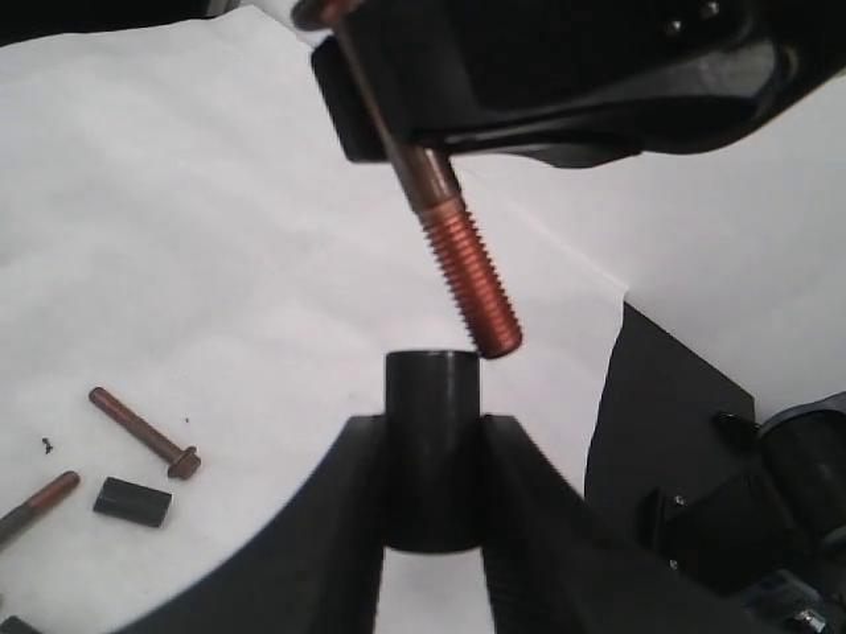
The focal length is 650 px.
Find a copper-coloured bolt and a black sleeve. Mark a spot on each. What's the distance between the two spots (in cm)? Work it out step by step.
Copper-coloured bolt: pixel (463, 271), depth ≈ 9.7 cm
Black sleeve: pixel (430, 398), depth ≈ 10.9 cm
Offset across the image ≈ 2.2 cm
Depth offset = 10.9 - 9.7 = 1.2 cm
Straight-line distance = √(offset across the image² + depth offset²) = √(2.2² + 1.2²) = 2.5 cm
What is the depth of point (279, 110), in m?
0.684
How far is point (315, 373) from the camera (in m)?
0.459
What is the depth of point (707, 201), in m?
0.683
